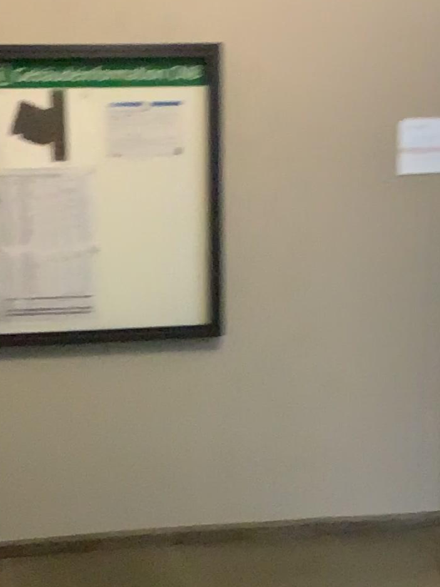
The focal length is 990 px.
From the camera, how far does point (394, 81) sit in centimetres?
407

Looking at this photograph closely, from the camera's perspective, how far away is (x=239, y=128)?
3.95 metres

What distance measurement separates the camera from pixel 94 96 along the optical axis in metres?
3.82

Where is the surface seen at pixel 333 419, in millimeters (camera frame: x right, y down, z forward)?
(472, 528, 4179)

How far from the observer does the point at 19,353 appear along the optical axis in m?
3.86

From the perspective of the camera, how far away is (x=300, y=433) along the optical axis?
164 inches

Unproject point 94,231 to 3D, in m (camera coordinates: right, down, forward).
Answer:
(-0.49, -0.24, 3.87)

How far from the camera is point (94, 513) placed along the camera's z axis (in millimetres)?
4001

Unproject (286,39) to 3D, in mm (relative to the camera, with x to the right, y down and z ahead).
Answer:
(252, -977, 3953)

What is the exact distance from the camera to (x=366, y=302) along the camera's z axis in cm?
415

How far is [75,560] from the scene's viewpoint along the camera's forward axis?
12.7 ft

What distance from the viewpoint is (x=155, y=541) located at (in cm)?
405
